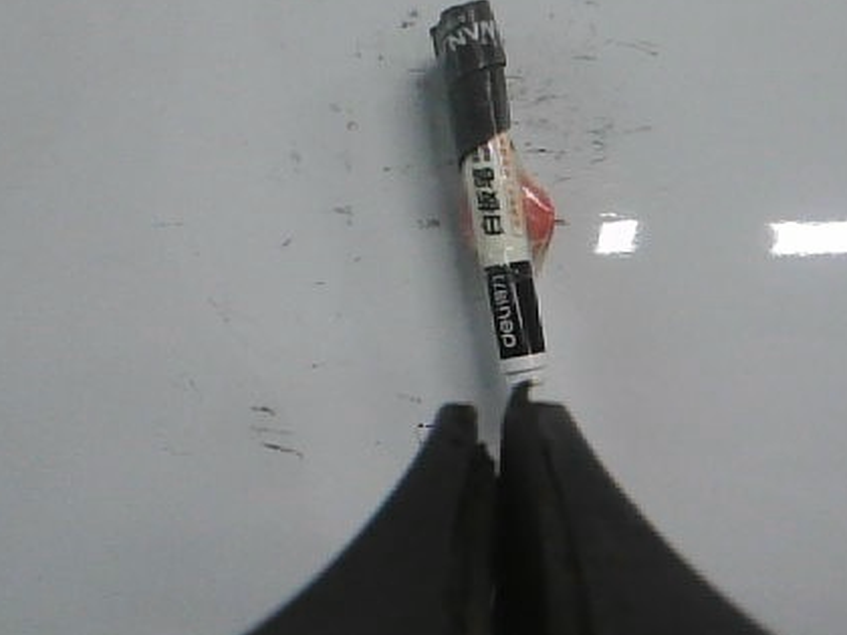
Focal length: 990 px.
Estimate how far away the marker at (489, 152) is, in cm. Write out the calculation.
Real span ≈ 11.4 cm
Endpoints: (459, 6), (537, 379)
Span in the image = √((537 - 459)² + (379 - 6)²) = 381 px
Distance = focal length · real span / span in the image = 990 · 11.4 / 381 = 29.6 cm
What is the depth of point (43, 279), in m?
0.323
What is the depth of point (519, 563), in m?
0.103
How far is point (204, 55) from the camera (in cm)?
32.6
